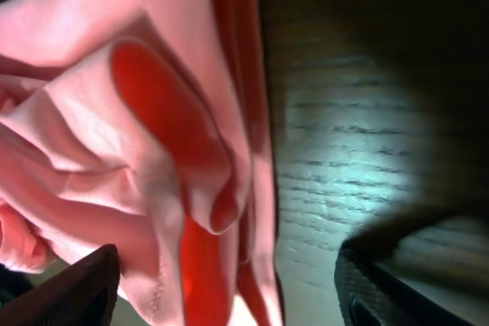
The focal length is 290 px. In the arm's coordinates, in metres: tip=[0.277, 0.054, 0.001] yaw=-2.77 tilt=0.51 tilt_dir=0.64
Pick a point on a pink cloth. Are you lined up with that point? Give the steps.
Pink cloth: at (107, 146)
Going straight down, the gripper lands at: (229, 269)
Offset right in the picture ≈ -0.045 m
Offset up in the picture ≈ 0.035 m
Picture right, in the arm's axes = (cos(yaw), sin(yaw)) = (cos(-2.77), sin(-2.77)) = (-0.932, -0.363)
Picture up, in the arm's axes = (-sin(yaw), cos(yaw)) = (0.363, -0.932)
Move = offset right × picture right + offset up × picture up = -0.045 × (-0.932, -0.363) + 0.035 × (0.363, -0.932) = (0.055, -0.016) m
Target = tip + move = (0.277, 0.054) + (0.055, -0.016) = (0.332, 0.038) m
Length of the move = √(0.055² + (-0.016)²) = 0.057 m
Lined up (within 0.02 m)? 0.057 ≥ 0.02, so no
